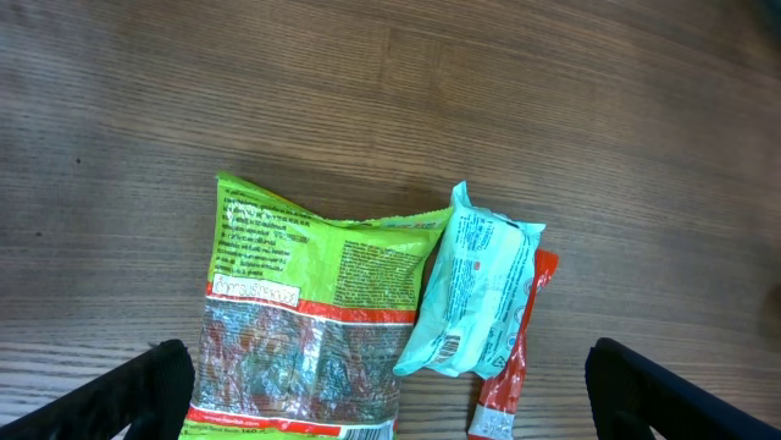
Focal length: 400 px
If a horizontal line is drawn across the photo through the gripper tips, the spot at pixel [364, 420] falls below it.
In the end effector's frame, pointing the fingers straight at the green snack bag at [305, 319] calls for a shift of 50 millimeters left and 81 millimeters down.
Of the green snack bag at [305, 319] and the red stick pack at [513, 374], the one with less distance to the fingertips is the green snack bag.
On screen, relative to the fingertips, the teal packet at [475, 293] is higher.
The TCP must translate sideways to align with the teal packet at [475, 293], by 53 millimeters right.
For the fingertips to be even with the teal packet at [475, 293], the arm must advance 133 millimeters.
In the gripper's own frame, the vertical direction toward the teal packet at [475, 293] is down.
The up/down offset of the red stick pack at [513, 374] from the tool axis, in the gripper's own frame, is 151 millimeters down.
